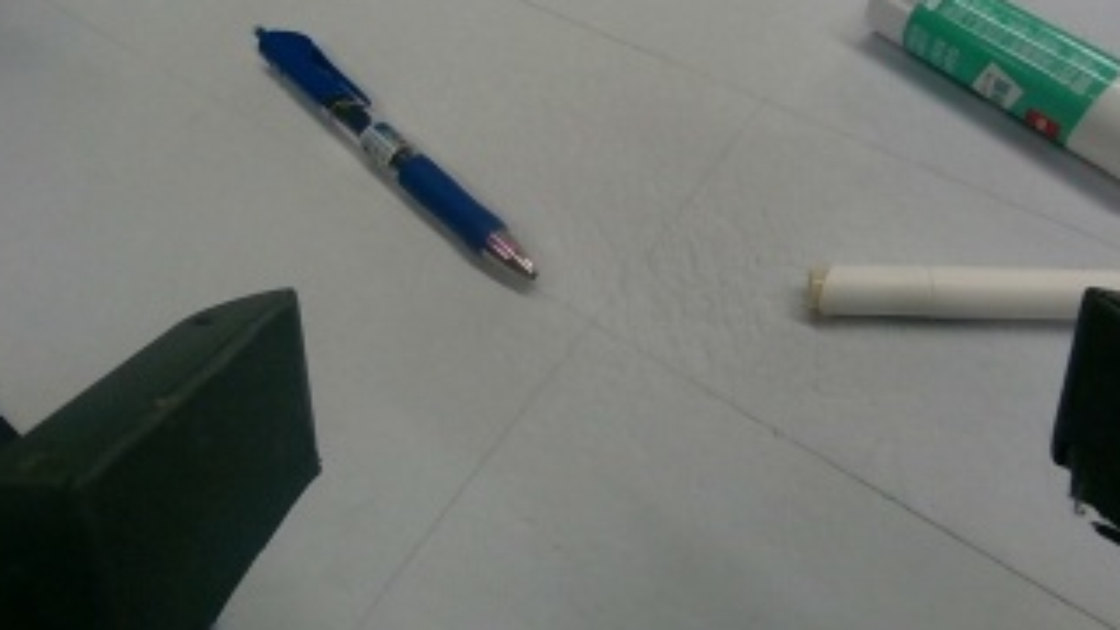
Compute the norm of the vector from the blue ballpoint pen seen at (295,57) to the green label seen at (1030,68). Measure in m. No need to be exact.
0.23 m
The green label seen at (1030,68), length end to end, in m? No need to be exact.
Somewhere around 0.06 m.
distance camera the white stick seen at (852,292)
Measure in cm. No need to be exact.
Somewhere near 19 cm.
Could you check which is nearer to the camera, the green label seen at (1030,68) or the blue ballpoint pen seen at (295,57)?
the green label
